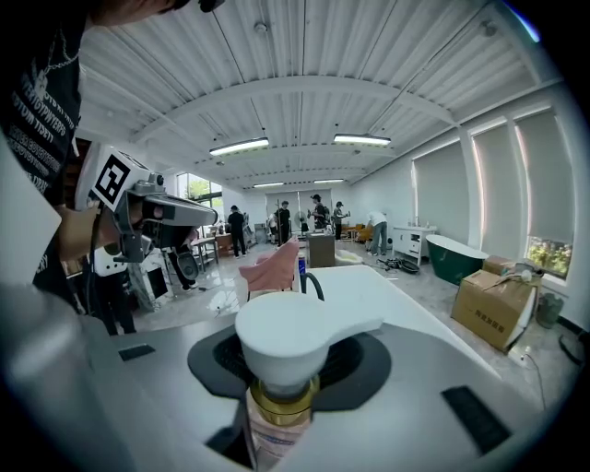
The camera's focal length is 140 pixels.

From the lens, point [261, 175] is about 4.79 m away.
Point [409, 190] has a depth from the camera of 2.97 m.
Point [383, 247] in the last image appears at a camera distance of 3.42 m.
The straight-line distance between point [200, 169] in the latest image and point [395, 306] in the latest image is 4.54 m.
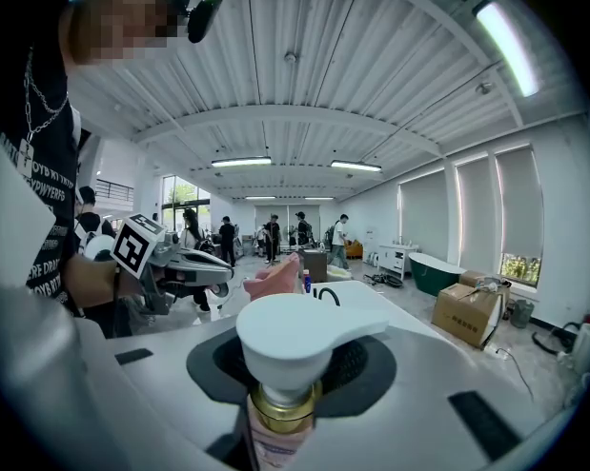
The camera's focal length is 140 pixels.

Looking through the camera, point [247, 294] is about 2.50 m away.
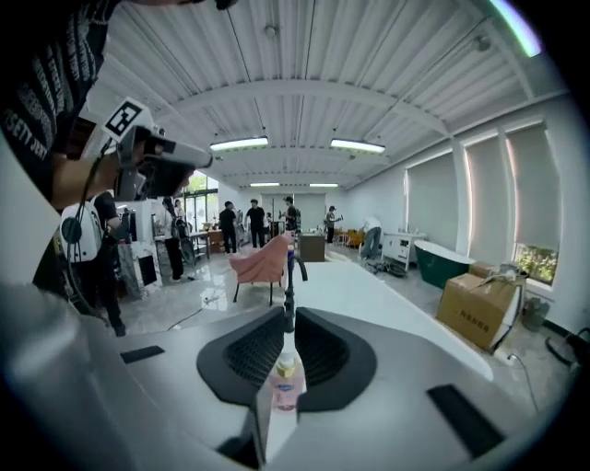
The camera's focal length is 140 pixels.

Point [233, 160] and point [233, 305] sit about 3.39 m from each other.
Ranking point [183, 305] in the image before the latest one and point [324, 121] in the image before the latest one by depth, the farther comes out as point [183, 305] in the image before the latest one.
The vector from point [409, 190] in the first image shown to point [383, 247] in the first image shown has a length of 1.72 m.
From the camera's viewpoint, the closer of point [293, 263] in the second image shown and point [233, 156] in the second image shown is point [293, 263] in the second image shown.
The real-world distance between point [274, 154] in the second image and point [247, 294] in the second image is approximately 2.92 m.
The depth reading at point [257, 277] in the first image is 1.58 m.
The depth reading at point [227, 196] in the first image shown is 5.49 m.
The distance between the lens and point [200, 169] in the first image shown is 3.09 m.
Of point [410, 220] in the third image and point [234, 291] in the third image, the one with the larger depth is point [410, 220] in the third image.
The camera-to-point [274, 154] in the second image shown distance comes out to 2.87 m.
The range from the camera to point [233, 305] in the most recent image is 1.56 m.
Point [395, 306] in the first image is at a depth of 0.73 m.
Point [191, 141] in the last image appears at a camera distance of 2.30 m.
